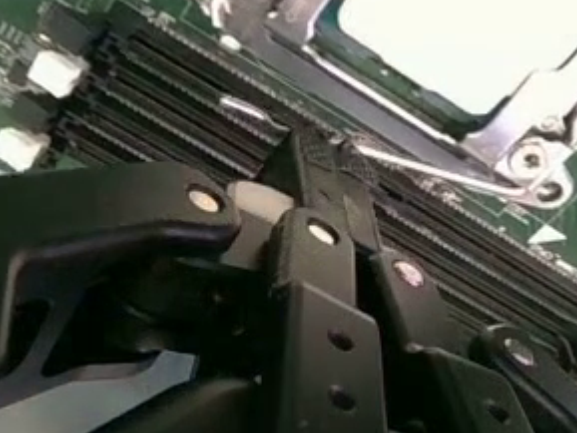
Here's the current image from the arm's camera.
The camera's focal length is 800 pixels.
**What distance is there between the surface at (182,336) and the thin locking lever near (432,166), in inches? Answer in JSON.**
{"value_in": 3.5}

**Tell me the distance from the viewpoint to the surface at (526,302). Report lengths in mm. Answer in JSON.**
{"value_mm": 197}

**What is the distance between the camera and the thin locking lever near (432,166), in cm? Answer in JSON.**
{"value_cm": 17.9}

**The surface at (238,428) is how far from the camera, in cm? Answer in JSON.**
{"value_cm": 8.1}

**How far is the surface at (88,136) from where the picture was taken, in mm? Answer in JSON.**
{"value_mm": 175}

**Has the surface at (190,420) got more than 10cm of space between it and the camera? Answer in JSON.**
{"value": false}

